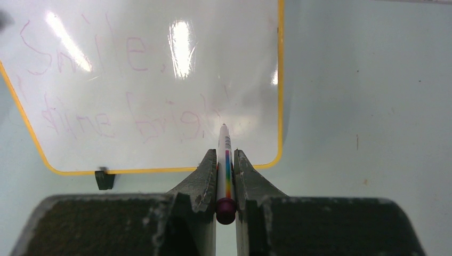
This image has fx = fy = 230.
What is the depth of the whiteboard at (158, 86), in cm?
29.4
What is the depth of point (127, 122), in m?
0.307
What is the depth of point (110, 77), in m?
0.283
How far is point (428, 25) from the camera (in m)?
0.418
